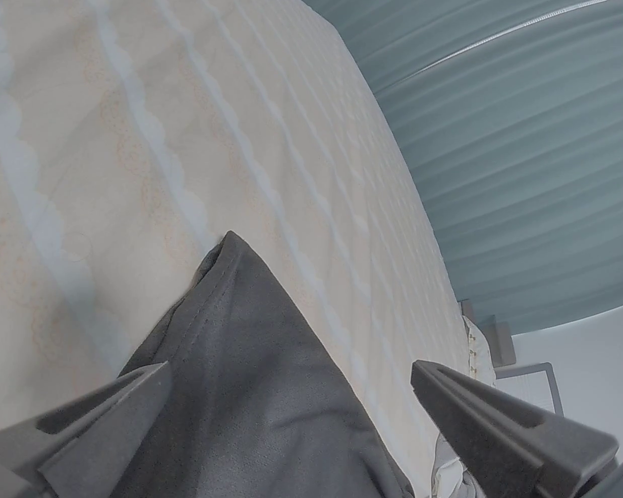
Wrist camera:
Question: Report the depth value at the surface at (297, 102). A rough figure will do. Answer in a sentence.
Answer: Looking through the camera, the surface at (297, 102) is about 0.31 m away.

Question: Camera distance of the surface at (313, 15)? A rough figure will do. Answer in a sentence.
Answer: Relative to the camera, the surface at (313, 15) sits at a depth of 0.65 m.

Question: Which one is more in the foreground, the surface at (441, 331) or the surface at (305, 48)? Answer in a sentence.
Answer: Of the two, the surface at (441, 331) and the surface at (305, 48), the one nearest the camera is the surface at (305, 48).

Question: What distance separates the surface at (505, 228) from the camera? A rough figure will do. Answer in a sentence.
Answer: In camera coordinates, the surface at (505, 228) has a depth of 1.23 m.

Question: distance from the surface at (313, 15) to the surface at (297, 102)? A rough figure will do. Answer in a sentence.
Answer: As the crow flies, the surface at (313, 15) to the surface at (297, 102) is 0.65 m.

